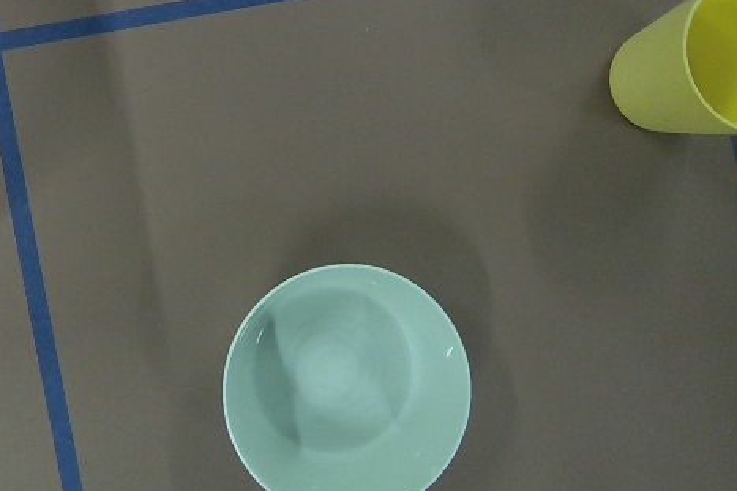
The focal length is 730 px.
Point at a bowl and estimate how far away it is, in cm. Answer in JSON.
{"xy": [347, 386], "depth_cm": 38.5}
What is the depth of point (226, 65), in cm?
39.1
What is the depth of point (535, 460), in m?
0.393
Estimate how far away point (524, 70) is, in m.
0.404
